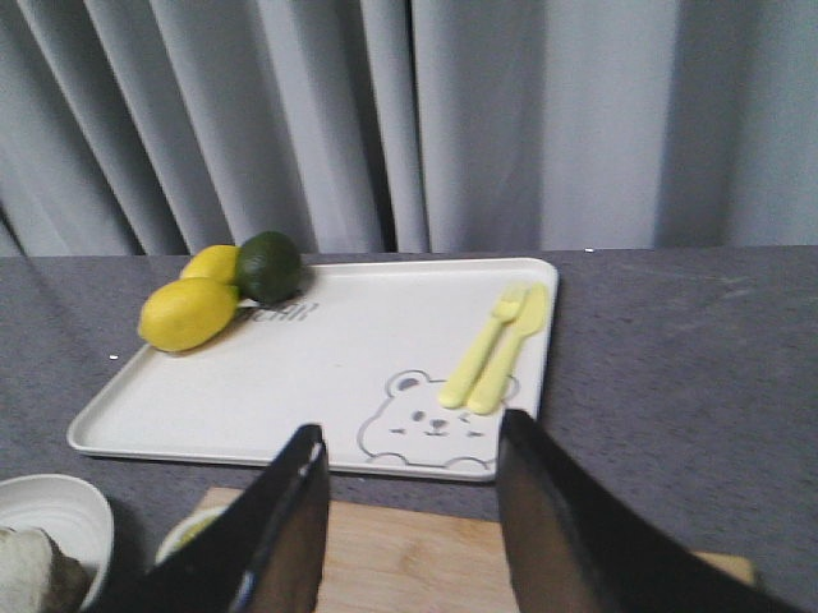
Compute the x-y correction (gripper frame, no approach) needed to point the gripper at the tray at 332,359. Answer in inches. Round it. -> 3 inches left / 7 inches down.
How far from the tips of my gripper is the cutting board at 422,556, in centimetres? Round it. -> 26 centimetres.
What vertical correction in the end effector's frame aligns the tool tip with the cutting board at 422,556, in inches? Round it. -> 7 inches down.
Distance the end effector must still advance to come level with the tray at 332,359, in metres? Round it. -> 0.39 metres.
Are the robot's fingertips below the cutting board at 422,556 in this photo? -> No.
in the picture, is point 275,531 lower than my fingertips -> Yes.
